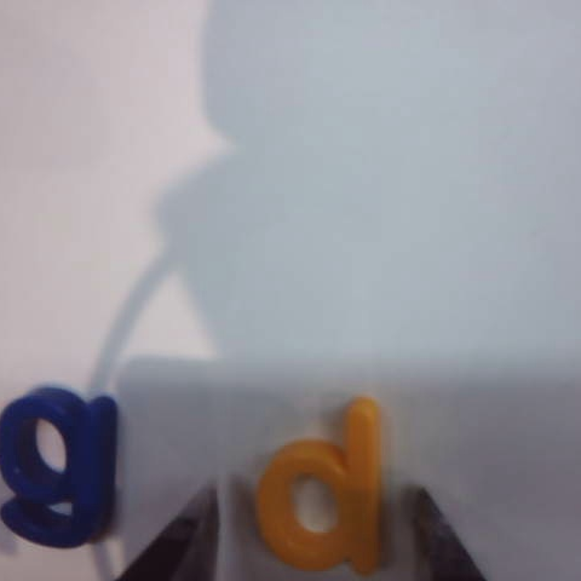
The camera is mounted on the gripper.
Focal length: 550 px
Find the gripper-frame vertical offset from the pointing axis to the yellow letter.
0.8 cm up
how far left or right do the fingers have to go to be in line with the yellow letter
0.6 cm right
